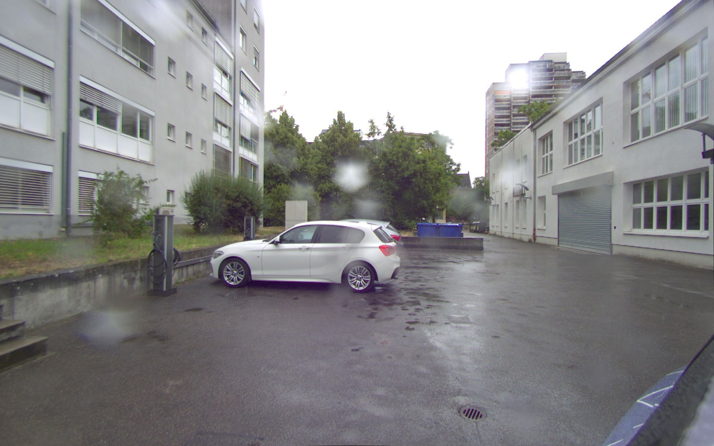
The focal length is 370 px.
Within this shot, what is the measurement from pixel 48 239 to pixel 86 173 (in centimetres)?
363

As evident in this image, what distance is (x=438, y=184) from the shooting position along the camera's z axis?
93.8 feet

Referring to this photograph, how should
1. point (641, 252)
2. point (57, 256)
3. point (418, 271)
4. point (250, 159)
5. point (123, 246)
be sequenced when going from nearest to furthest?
1. point (57, 256)
2. point (123, 246)
3. point (418, 271)
4. point (641, 252)
5. point (250, 159)

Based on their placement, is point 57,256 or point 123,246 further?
point 123,246

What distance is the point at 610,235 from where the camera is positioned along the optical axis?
17549 millimetres

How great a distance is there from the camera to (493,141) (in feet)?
165

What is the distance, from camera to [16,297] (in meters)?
4.45

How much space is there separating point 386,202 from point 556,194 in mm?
11050

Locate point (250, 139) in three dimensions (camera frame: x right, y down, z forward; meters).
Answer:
(-8.17, -6.08, 29.64)

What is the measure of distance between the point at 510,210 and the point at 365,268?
31.2m

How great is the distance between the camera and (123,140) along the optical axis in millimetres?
14712

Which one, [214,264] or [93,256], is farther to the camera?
[214,264]

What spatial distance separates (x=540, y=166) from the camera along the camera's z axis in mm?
27229

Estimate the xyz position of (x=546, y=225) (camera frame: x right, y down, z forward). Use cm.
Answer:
(1429, 44, 2710)

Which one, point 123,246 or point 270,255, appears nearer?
point 270,255

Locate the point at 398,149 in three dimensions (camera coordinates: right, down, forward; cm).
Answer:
(327, -476, 2633)

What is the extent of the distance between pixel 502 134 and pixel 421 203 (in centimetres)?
2783

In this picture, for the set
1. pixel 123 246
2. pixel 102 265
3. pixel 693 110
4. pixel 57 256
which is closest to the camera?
pixel 102 265

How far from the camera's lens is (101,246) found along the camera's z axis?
25.5ft

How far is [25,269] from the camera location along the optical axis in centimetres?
517

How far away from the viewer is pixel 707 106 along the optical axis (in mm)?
12093

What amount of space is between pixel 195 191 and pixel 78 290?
9.18m

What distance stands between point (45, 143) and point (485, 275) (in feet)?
43.8
